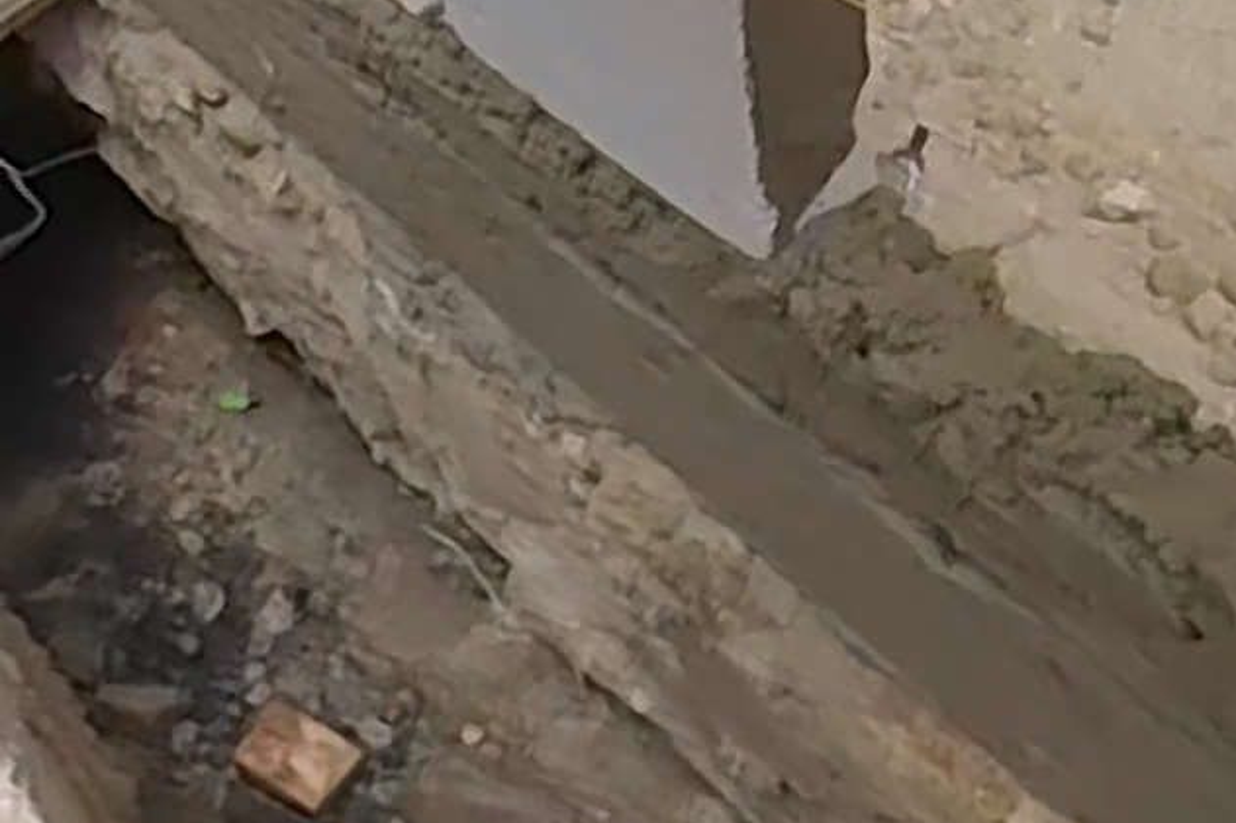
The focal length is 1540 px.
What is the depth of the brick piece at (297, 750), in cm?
123.8
